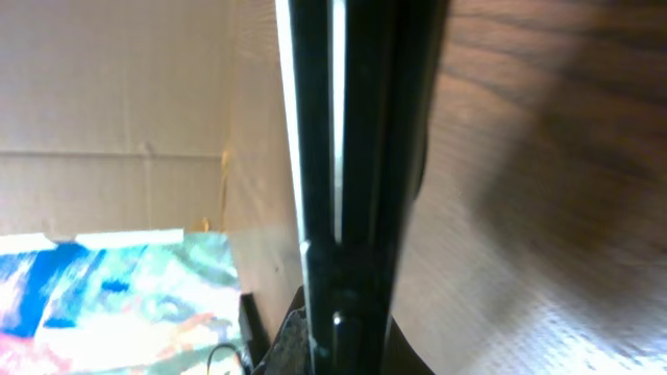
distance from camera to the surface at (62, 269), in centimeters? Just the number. 79.8
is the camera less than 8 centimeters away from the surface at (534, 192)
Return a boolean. false
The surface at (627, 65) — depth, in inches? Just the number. 3.9
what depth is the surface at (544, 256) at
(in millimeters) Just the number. 123
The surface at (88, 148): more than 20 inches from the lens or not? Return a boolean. true
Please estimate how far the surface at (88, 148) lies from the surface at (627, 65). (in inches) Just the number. 34.3
